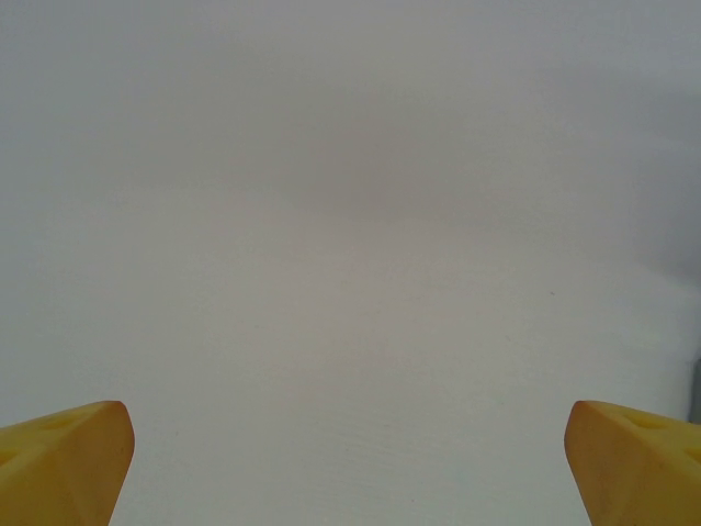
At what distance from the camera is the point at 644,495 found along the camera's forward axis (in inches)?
2.82

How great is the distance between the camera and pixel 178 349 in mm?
263

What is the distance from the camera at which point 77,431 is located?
7.6cm

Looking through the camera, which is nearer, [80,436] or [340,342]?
[80,436]

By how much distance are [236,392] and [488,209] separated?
193 millimetres

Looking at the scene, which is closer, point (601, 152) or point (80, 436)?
point (80, 436)

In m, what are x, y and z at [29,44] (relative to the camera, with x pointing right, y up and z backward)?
(-0.234, 0.159, -0.309)

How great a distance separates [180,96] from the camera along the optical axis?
29.7cm

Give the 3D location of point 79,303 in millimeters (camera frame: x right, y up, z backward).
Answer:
(-172, -26, -270)

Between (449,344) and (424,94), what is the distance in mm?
167

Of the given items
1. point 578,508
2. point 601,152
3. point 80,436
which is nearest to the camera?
point 80,436

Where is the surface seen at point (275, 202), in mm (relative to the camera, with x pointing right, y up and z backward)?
(-49, 39, -280)

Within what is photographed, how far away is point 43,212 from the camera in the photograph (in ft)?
0.929

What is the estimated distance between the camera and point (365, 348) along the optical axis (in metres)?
0.260

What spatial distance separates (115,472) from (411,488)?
19.6 centimetres

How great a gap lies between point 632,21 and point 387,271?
0.812 ft

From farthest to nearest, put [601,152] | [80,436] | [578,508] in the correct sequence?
[601,152] → [578,508] → [80,436]

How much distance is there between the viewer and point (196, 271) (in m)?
0.272

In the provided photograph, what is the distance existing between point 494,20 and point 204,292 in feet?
0.896

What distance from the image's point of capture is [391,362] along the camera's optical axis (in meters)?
0.258

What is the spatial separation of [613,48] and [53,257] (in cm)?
40.3

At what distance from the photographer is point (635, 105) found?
0.286 meters
